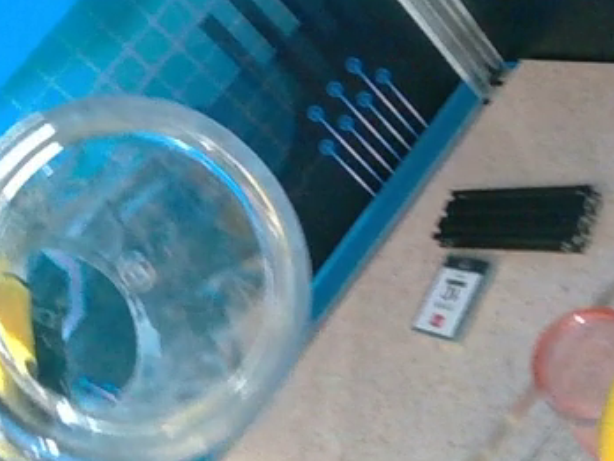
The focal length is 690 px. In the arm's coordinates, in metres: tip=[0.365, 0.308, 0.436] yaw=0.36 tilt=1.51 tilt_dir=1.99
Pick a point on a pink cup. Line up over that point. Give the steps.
Pink cup: pixel (591, 362)
Where the gripper would land: below the picture
Offset right in the picture ≈ 0.007 m
Offset up in the picture ≈ 0.176 m
Picture right, in the arm's axes = (cos(yaw), sin(yaw)) = (cos(0.36), sin(0.36)) = (0.936, 0.352)
Picture up, in the arm's axes = (-sin(yaw), cos(yaw)) = (-0.352, 0.936)
Move = offset right * picture right + offset up * picture up = 0.007 * (0.936, 0.352) + 0.176 * (-0.352, 0.936) = (-0.055, 0.167) m
Target = tip + move = (0.365, 0.308) + (-0.055, 0.167) = (0.310, 0.475) m
Distance to move = sqrt((-0.055)^2 + 0.167^2) = 0.176 m
Lined up before moving (within 0.02 m)? 0.176 >= 0.02, so no
